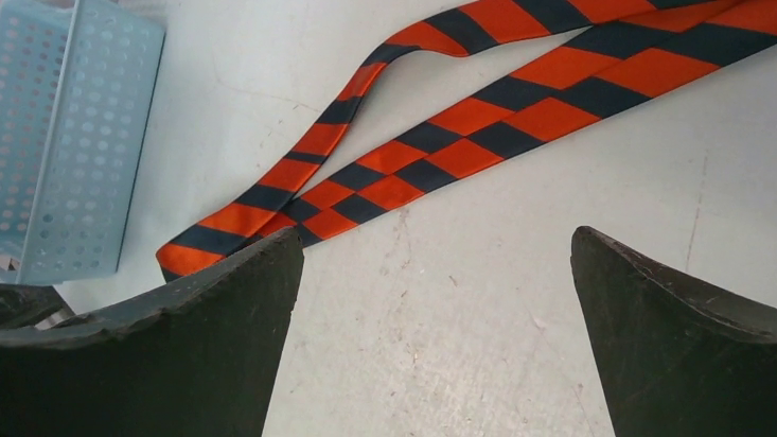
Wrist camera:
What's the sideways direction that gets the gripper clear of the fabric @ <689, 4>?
left
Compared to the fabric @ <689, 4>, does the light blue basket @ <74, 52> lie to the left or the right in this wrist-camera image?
left
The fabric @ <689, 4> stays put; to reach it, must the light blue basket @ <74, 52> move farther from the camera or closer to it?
closer
